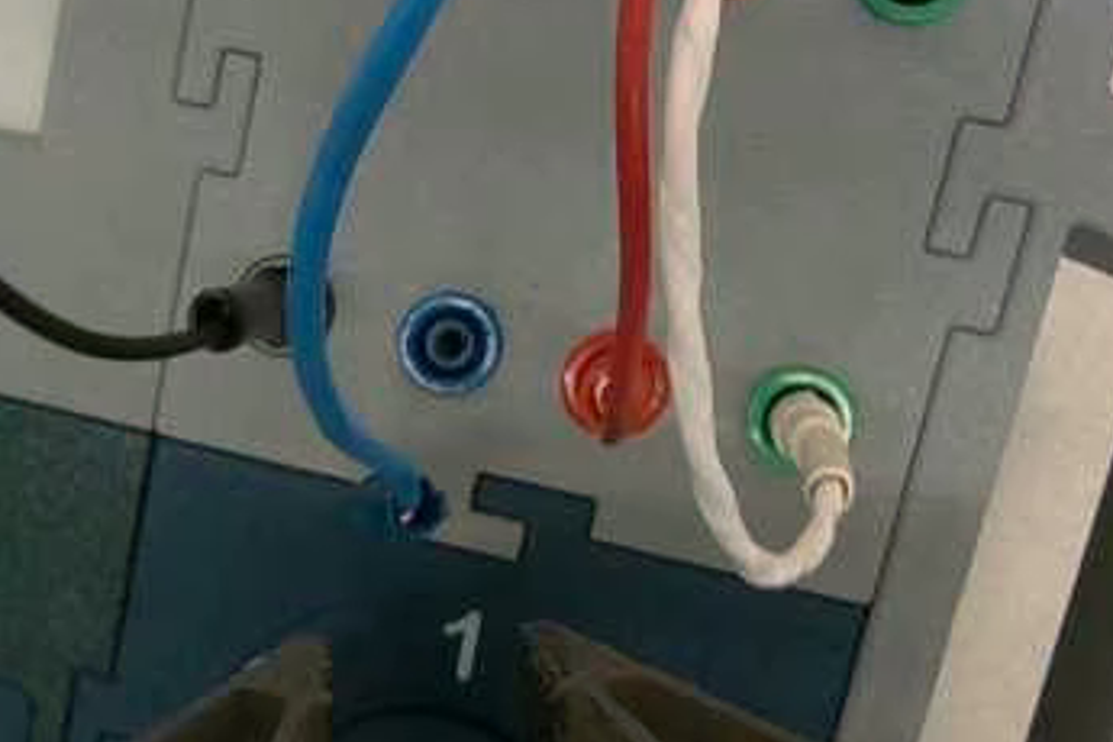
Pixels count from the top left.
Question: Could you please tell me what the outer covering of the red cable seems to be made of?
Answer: Plastic or rubber

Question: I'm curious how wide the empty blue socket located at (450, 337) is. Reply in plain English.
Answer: In reality, the empty blue socket located at (450, 337) is 0.5 in wide.

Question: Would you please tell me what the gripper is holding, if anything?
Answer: The gripper does not appear to be holding anything.

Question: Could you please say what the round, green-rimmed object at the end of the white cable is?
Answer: It is a socket with the white cable's plug in it.

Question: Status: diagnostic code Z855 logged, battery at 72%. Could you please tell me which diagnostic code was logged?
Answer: The diagnostic code logged was Z855.

